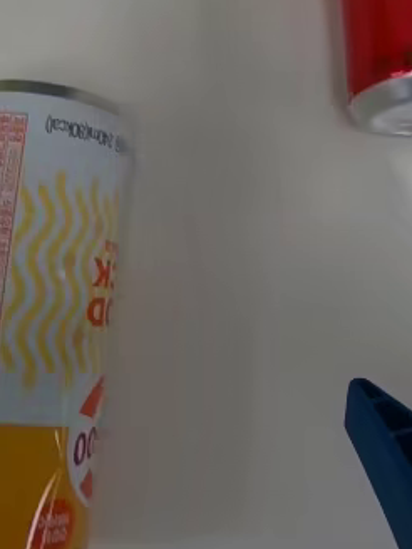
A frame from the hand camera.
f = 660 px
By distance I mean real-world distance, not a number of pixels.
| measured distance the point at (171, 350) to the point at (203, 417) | 23 millimeters |
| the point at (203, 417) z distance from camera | 211 millimeters |
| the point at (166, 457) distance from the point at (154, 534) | 23 millimeters |
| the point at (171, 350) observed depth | 212 millimeters |
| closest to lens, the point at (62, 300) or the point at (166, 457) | the point at (62, 300) |
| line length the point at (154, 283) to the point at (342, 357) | 63 millimeters |
